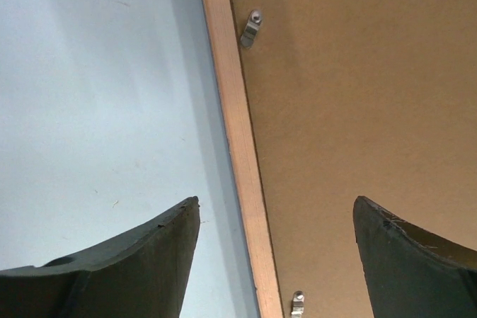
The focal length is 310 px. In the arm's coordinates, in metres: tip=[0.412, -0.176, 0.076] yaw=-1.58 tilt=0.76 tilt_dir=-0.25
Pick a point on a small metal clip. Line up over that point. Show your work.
Small metal clip: pixel (255, 20)
Spot straight below the gripper: (259, 186)
Offset right in the picture ≈ 0.000 m
Offset up in the picture ≈ 0.104 m
Picture right, in the arm's axes = (cos(yaw), sin(yaw)) = (cos(-1.58), sin(-1.58)) = (-0.009, -1.000)
Picture up, in the arm's axes = (-sin(yaw), cos(yaw)) = (1.000, -0.009)
Move = offset right * picture right + offset up * picture up = 0.000 * (-0.009, -1.000) + 0.104 * (1.000, -0.009) = (0.104, -0.001) m
New position = tip + move = (0.412, -0.176) + (0.104, -0.001) = (0.516, -0.177) m
Length of the move = sqrt(0.104^2 + (-0.001)^2) = 0.104 m
Lined up before moving (within 0.02 m)? 0.104 >= 0.02, so no
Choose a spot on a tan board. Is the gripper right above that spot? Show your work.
Tan board: pixel (412, 90)
Spot straight below the gripper: (259, 186)
Offset right in the picture ≈ 0.117 m
Offset up in the picture ≈ 0.064 m
Picture right, in the arm's axes = (cos(yaw), sin(yaw)) = (cos(-1.58), sin(-1.58)) = (-0.009, -1.000)
Picture up, in the arm's axes = (-sin(yaw), cos(yaw)) = (1.000, -0.009)
Move = offset right * picture right + offset up * picture up = 0.117 * (-0.009, -1.000) + 0.064 * (1.000, -0.009) = (0.063, -0.118) m
New position = tip + move = (0.412, -0.176) + (0.063, -0.118) = (0.475, -0.294) m
Length of the move = sqrt(0.063^2 + (-0.118)^2) = 0.134 m
Lined up (within 0.02 m)? 0.134 >= 0.02, so no
